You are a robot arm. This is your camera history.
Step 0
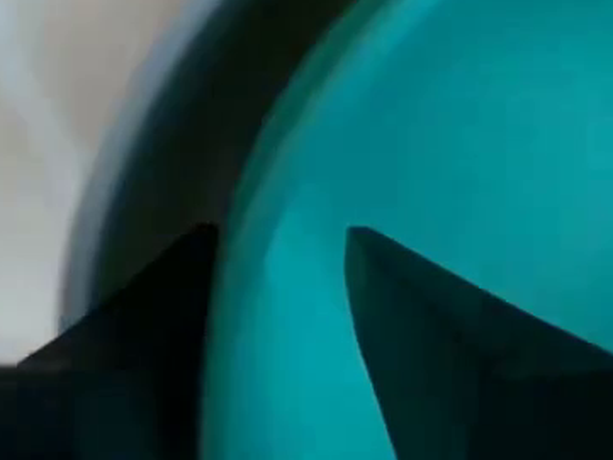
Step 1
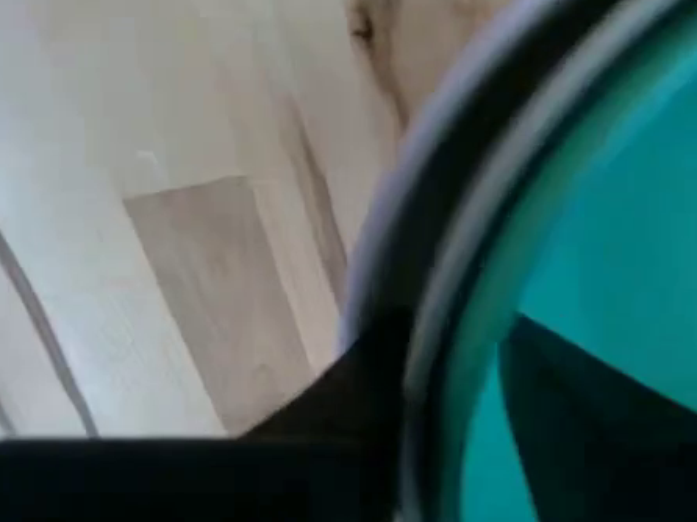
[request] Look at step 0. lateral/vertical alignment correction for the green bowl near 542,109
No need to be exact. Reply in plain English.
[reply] Depth aside, aligning with the green bowl near 542,109 needs a move of 2 inches right and 1 inch up.
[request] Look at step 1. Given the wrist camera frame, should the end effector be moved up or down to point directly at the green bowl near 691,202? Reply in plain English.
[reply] Pointing the TCP at the green bowl near 691,202 means moving it in the image up.
